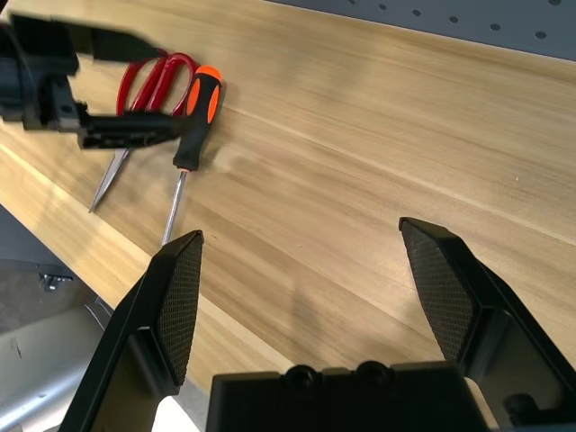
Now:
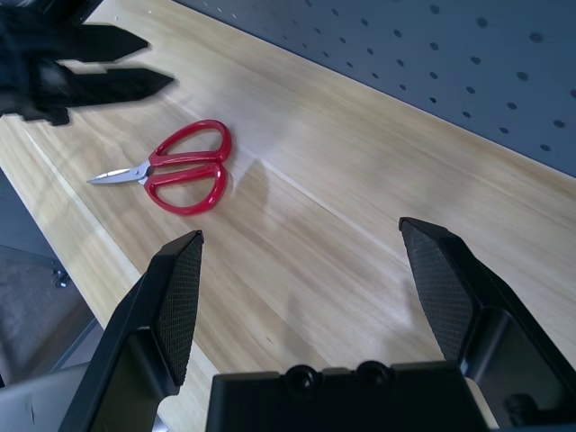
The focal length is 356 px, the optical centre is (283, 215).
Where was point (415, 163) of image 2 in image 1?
[318, 58]
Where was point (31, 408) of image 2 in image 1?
[16, 347]
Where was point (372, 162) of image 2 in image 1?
[281, 66]
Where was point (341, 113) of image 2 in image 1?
[250, 31]
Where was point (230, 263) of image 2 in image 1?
[172, 183]
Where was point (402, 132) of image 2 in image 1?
[304, 34]
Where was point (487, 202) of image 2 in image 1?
[381, 76]
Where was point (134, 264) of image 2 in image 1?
[88, 207]
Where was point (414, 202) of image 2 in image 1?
[320, 91]
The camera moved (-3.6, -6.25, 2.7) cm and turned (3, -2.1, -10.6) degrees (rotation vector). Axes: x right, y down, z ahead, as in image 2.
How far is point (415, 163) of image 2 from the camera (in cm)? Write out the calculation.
Same point in image 1: (318, 58)
Lens distortion: small
Without the rotation = (318, 58) rotated by (-3, 2.1, 10.6) degrees = (357, 89)
Shift in y = 89 - 163 = -74 px
Pixels from centre = 89 - 215 = -126 px
Depth = (focal length * move down - pixels from centre * move ahead) / shift = (356 * (-6.25) - (-126) * 2.7) / (-74) = (-2225 - (-340.2)) / (-74) = -1884.8 / (-74) = 25.5 cm
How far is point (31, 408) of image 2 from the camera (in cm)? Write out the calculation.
Same point in image 1: (16, 347)
Lens distortion: small
Without the rotation = (16, 347) rotated by (-3, 2.1, 10.6) degrees = (11, 314)
Shift in y = 314 - 408 = -94 px
Pixels from centre = 314 - 215 = 99 px
Depth = (focal length * move down - pixels from centre * move ahead) / shift = (356 * (-6.25) - 99 * 2.7) / (-94) = (-2225 - 267.3) / (-94) = -2492.3 / (-94) = 26.5 cm
